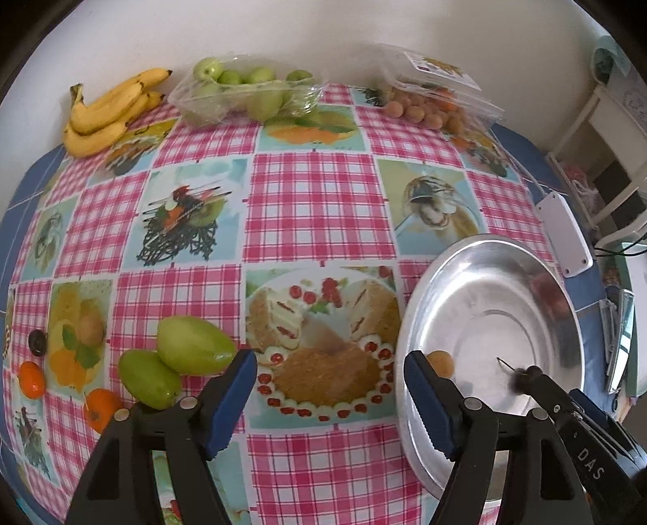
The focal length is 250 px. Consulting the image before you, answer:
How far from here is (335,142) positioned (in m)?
0.252

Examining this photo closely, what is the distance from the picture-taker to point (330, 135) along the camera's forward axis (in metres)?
0.257

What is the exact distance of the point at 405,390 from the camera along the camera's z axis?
0.413 ft

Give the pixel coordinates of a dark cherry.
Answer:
[38, 342]

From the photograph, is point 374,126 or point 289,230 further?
point 374,126

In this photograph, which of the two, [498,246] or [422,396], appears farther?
[498,246]

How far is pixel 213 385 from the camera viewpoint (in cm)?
8.0

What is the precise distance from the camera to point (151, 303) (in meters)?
0.164

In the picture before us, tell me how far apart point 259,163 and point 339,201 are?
9.0 centimetres

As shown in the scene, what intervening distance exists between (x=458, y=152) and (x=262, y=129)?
0.248m

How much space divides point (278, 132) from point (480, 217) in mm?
241

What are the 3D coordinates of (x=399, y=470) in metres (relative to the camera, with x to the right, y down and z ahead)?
(0.055, 0.147, 0.127)

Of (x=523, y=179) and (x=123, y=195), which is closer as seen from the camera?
(x=123, y=195)

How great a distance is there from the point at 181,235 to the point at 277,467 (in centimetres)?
19.6

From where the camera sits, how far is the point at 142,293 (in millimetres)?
166

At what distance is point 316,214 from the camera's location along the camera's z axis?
211 millimetres

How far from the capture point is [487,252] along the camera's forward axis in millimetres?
185

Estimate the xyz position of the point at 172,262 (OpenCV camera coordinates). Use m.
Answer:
(-0.124, -0.003, 0.180)
